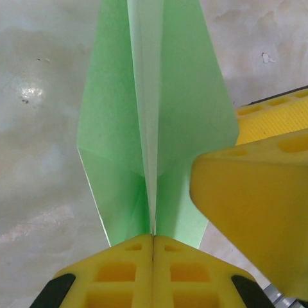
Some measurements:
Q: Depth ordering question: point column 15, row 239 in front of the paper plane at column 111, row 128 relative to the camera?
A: no
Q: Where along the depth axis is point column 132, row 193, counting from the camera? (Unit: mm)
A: 92 millimeters or so.
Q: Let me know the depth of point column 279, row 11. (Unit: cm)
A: Approximately 18.0 centimeters.
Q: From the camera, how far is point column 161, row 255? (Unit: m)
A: 0.074 meters from the camera.
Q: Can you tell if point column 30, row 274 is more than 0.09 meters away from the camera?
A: yes
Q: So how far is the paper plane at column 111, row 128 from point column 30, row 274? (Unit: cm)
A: approx 8.4 centimeters
